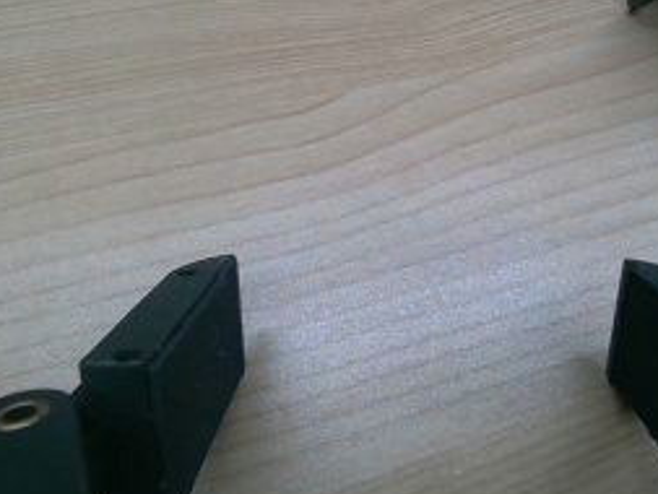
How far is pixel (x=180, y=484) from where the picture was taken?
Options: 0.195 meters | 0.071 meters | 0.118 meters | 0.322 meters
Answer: 0.071 meters
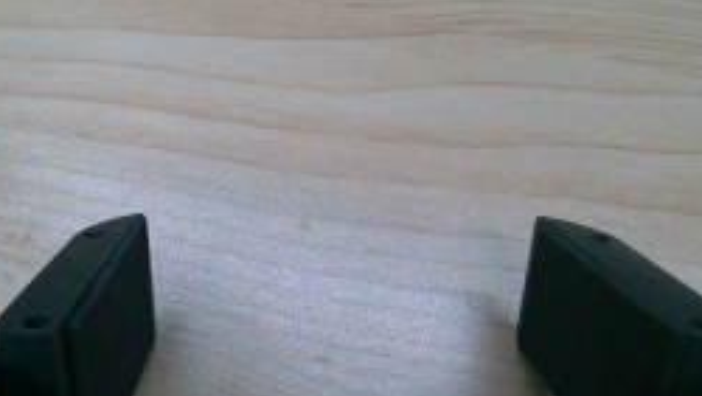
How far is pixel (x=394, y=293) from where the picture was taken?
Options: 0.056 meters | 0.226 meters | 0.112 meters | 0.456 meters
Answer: 0.112 meters
